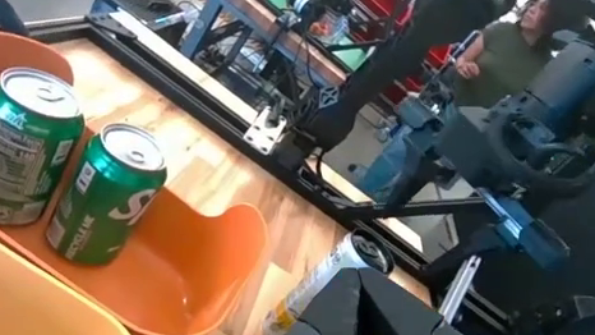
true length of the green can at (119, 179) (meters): 0.125
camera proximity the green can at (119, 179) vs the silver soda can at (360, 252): green can
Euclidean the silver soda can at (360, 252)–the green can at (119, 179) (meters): 0.212
